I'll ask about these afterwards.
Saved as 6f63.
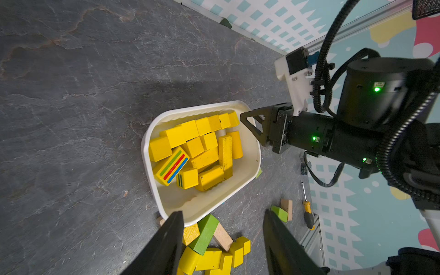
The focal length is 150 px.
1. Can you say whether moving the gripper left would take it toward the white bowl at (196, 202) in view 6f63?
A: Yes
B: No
A
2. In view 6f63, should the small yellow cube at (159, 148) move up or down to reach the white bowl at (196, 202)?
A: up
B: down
B
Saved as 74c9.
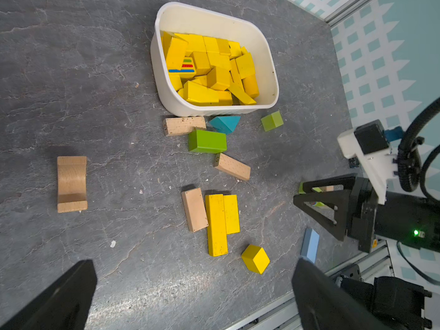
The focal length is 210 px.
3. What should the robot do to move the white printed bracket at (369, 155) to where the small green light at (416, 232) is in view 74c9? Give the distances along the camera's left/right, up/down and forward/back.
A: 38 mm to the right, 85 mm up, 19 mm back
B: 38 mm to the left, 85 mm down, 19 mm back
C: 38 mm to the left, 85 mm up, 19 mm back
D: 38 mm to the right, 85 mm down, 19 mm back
D
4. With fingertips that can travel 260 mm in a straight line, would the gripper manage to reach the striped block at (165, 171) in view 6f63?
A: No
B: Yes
B
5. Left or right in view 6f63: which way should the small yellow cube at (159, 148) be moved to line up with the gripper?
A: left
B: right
B
